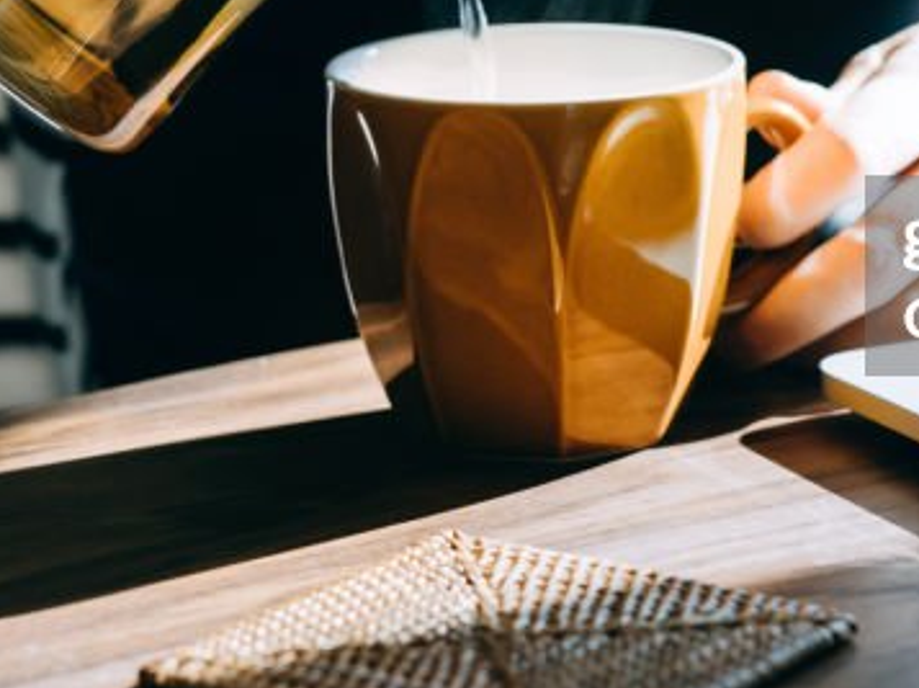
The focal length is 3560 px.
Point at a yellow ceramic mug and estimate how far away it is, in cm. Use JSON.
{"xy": [541, 225], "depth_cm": 81.7}
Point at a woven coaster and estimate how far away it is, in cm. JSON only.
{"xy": [505, 653], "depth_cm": 71.6}
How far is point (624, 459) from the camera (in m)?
0.849
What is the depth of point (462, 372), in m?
0.838
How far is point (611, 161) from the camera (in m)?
0.816
